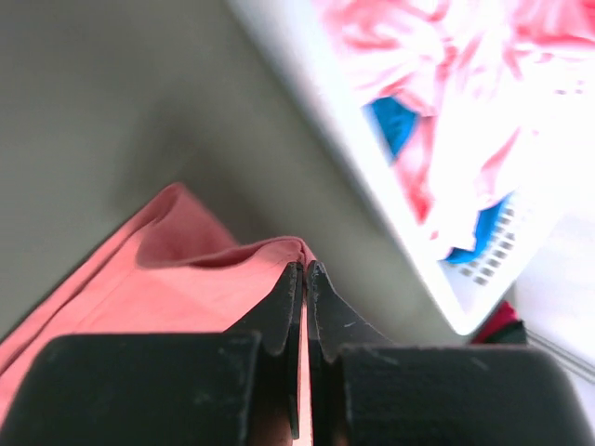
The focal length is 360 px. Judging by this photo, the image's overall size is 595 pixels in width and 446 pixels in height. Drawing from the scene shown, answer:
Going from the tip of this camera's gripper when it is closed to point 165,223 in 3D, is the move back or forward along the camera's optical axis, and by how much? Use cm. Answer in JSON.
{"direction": "forward", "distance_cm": 5.2}

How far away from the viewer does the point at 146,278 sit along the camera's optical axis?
20.4 centimetres

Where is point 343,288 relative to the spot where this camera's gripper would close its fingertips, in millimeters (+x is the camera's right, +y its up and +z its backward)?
(39, -44, -202)

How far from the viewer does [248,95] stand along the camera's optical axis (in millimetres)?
207

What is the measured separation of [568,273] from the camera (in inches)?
24.00

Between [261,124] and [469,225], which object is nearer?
[261,124]

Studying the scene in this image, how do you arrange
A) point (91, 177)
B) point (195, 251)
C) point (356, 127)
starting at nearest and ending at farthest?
1. point (356, 127)
2. point (91, 177)
3. point (195, 251)

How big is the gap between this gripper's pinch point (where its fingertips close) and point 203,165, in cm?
9.7

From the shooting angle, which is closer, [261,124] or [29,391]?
[29,391]

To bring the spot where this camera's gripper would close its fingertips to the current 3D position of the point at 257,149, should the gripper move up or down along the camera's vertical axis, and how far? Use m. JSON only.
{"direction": "up", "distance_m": 0.065}

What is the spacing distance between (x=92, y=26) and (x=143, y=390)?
0.559 ft

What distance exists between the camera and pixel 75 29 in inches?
5.79

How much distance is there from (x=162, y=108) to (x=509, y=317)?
79.5cm

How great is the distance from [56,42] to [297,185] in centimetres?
15.6

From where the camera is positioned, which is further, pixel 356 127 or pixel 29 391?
pixel 356 127

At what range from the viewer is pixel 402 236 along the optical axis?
176 millimetres

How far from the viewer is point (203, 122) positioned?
0.197 meters

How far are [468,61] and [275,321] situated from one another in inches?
8.30

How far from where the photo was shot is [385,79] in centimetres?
18.7

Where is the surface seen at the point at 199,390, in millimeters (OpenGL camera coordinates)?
(-9, -14, -31)

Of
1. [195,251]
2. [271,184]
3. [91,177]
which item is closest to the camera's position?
[91,177]

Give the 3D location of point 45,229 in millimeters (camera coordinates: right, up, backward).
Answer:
(-121, -3, -169)

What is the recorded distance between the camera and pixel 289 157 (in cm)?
24.5

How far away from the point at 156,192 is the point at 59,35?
81mm

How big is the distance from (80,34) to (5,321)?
138 mm

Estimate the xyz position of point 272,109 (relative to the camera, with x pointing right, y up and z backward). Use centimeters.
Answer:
(-1.8, 7.0, -22.1)

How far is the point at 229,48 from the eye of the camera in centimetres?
19.0
